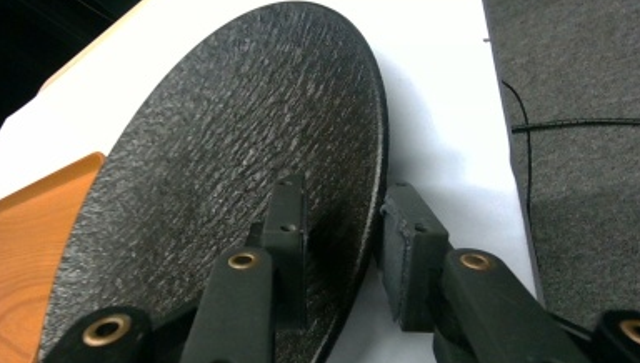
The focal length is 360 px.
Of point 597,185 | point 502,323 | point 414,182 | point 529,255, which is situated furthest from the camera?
point 597,185

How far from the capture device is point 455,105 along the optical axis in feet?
0.41

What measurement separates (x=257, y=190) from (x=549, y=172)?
2.393 feet

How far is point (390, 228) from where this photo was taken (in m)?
0.08

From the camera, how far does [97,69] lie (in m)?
0.43

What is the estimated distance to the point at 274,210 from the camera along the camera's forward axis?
83 millimetres

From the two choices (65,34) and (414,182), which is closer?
(414,182)

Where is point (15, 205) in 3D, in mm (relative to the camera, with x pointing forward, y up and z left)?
(373, -26, 324)

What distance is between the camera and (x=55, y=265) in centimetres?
25.1

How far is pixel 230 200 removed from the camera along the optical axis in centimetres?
15.6

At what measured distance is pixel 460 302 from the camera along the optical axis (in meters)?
0.06

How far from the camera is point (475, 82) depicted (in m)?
0.13

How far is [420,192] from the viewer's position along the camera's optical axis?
121 millimetres

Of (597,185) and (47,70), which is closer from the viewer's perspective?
(597,185)

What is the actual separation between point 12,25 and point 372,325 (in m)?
1.76

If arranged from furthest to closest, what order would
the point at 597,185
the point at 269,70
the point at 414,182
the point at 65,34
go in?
the point at 65,34, the point at 597,185, the point at 269,70, the point at 414,182

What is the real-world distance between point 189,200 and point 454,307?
141 mm

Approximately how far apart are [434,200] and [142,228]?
14.4cm

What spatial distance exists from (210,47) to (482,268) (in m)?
0.19

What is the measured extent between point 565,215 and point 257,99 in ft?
2.25

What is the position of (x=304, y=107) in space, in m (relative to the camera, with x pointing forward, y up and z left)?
(0.146, 0.030, 0.006)

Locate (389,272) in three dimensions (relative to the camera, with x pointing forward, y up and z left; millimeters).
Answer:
(84, -21, -16)

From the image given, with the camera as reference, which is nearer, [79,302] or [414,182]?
[414,182]
